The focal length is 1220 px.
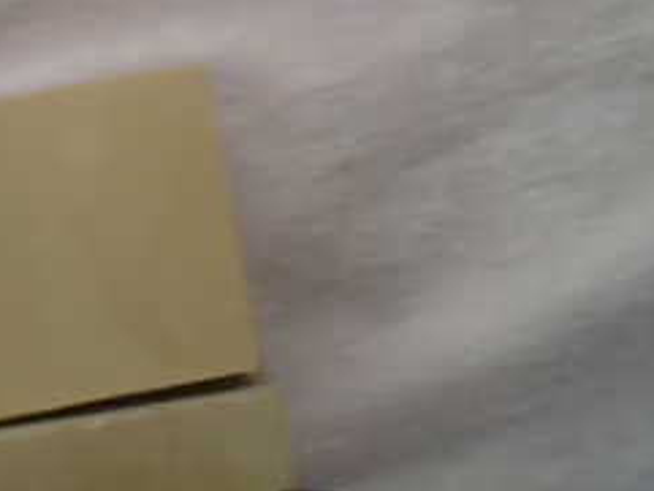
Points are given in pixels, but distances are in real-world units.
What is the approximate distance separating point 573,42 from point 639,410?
0.09m

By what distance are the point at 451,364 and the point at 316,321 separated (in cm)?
3.4

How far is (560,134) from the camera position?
0.30 metres

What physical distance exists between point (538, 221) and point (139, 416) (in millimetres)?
118

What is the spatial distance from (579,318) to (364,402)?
5.5cm

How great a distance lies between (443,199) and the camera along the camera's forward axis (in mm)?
298

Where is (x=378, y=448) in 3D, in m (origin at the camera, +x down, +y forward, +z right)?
(0.048, 0.296, 0.012)

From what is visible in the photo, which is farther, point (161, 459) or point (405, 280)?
point (405, 280)

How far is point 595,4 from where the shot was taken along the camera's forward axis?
0.30m

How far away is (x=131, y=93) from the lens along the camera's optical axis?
23.1 centimetres

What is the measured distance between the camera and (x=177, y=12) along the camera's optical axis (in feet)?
0.94

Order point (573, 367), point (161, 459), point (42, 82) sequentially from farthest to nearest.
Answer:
point (573, 367) > point (42, 82) > point (161, 459)

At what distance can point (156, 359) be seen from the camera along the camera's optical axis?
23.1 centimetres

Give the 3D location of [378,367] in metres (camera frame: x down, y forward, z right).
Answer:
(0.029, 0.296, 0.012)

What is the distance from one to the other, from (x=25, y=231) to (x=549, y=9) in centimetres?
14.4

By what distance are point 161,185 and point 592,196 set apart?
0.12 metres

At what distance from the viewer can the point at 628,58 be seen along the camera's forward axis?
305 mm

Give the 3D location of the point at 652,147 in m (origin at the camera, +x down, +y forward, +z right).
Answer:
(-0.024, 0.306, 0.077)

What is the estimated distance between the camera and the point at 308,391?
294 mm

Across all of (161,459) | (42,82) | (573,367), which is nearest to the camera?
(161,459)

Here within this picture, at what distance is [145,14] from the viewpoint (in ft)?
0.94

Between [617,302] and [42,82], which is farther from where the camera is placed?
[617,302]

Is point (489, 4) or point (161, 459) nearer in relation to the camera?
point (161, 459)
